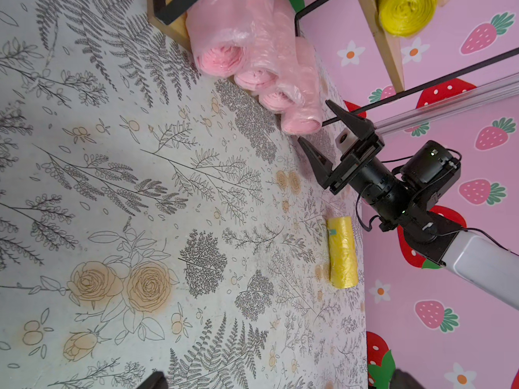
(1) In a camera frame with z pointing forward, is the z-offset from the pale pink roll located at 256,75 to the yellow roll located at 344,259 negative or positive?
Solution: positive
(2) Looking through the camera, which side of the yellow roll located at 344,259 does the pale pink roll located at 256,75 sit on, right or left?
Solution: left
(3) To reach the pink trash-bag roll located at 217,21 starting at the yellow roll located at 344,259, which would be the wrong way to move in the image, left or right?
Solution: right
